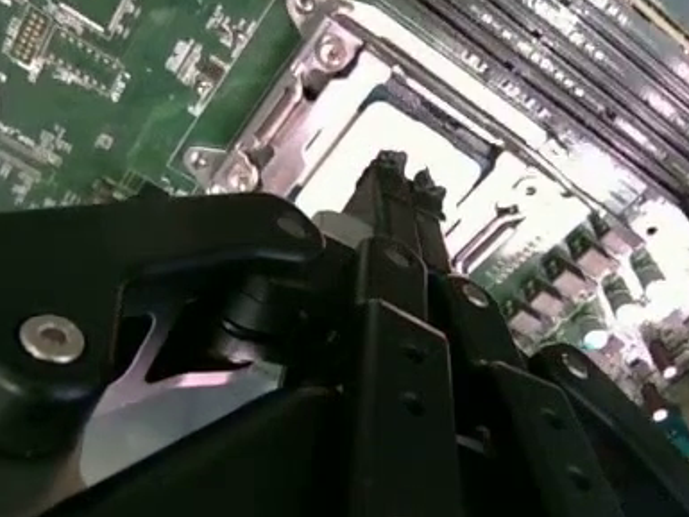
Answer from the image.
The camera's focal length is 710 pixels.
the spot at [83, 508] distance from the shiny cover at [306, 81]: 0.147 m
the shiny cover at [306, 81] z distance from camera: 0.190 m
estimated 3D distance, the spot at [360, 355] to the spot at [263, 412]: 0.014 m
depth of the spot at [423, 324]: 0.100 m
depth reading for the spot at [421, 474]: 0.072 m
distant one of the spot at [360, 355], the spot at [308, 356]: The spot at [308, 356]
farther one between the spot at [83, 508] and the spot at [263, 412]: The spot at [263, 412]
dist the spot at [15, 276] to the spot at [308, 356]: 0.045 m
